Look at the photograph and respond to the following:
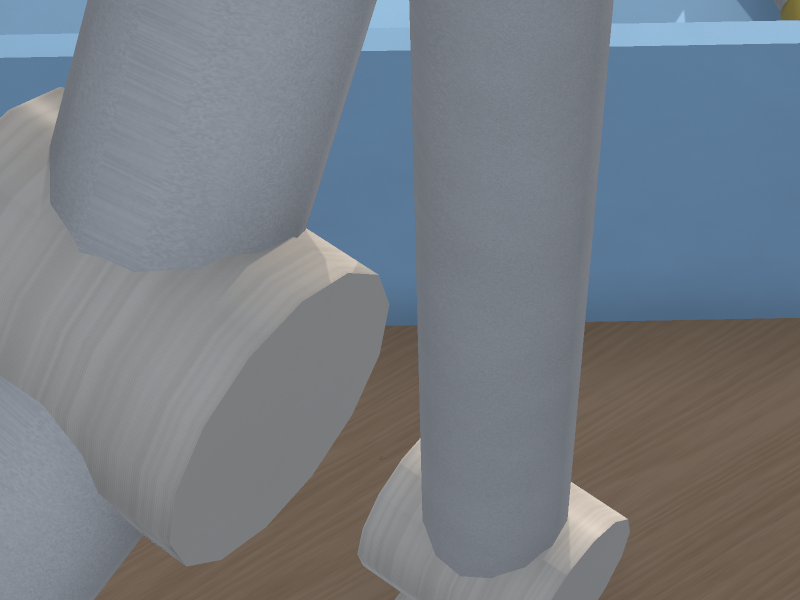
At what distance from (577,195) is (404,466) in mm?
196

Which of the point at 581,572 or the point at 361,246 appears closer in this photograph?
the point at 581,572

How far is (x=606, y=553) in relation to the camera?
75.0 cm

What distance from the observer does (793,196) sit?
34.30 inches

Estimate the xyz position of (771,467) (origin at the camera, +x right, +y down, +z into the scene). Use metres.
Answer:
(0.139, 0.063, 0.905)

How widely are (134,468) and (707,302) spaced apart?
0.57 metres

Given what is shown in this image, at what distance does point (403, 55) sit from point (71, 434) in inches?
16.57

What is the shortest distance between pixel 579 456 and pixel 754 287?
0.09 m

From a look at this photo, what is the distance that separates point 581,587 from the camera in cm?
74.7

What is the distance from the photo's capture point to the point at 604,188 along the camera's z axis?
86.5cm

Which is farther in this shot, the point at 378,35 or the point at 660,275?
the point at 660,275

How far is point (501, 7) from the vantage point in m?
0.50

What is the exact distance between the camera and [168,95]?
1.237 ft

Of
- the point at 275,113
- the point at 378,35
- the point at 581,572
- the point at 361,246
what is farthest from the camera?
the point at 361,246

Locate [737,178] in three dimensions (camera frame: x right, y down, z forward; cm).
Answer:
(12.0, -4.3, 86.1)

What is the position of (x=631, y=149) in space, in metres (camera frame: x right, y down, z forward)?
(0.081, -0.052, 0.845)

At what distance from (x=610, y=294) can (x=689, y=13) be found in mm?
157

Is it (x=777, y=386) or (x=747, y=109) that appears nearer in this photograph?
(x=747, y=109)

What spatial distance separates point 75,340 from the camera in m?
0.39

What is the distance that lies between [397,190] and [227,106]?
48.7 centimetres

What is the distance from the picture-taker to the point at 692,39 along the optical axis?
79.8cm

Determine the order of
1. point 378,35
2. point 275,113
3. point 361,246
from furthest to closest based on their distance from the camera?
point 361,246 → point 378,35 → point 275,113

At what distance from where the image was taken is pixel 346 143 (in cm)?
83.9
